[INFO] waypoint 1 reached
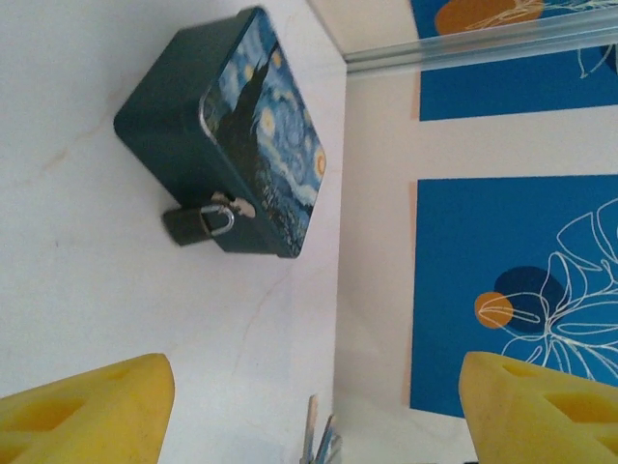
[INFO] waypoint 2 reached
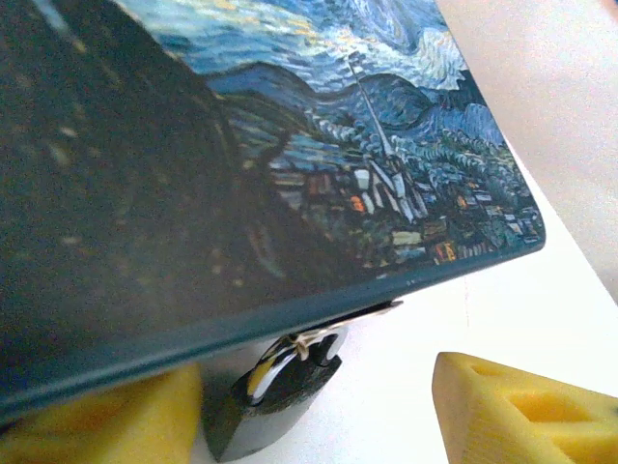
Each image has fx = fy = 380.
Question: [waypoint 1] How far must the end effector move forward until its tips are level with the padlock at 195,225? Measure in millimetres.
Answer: Roughly 197 millimeters.

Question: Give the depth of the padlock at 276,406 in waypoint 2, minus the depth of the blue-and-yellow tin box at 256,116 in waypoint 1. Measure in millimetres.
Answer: -187 millimeters.

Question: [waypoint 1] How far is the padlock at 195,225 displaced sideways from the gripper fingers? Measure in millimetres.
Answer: Left by 91 millimeters.

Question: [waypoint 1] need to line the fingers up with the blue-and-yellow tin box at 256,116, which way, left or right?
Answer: Left.

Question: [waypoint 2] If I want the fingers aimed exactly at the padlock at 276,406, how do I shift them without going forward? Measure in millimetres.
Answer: Left by 9 millimeters, down by 5 millimeters.

